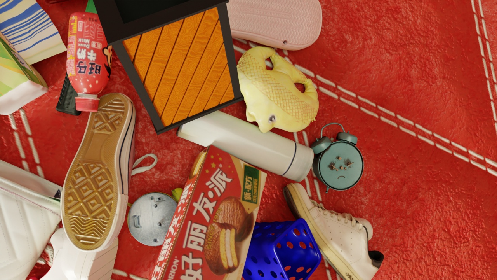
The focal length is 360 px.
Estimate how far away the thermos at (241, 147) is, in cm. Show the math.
Edge pixels: (186, 123), (310, 169)
Actual size across the view ≈ 22.5 cm
Apparent size = √((310 − 186)² + (169 − 123)²) = 132 px
Distance = focal length × actual size ÷ apparent size = 360 × 22.5 ÷ 132 = 61.4 cm
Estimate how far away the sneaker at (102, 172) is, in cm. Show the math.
Edge pixels: (109, 93), (87, 252)
Actual size across the view ≈ 24.5 cm
Apparent size = √((109 − 87)² + (252 − 93)²) = 161 px
Distance = focal length × actual size ÷ apparent size = 360 × 24.5 ÷ 161 = 54.8 cm
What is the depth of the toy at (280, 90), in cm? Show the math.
Edge pixels: (265, 46), (265, 132)
Actual size across the view ≈ 14.7 cm
Apparent size = 132 − 46 = 86 px
Distance = focal length × actual size ÷ apparent size = 360 × 14.7 ÷ 86 = 61.5 cm
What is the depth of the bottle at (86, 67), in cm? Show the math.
Edge pixels: (91, 13), (86, 111)
Actual size across the view ≈ 14.5 cm
Apparent size = √((91 − 86)² + (111 − 13)²) = 98 px
Distance = focal length × actual size ÷ apparent size = 360 × 14.5 ÷ 98 = 53.3 cm
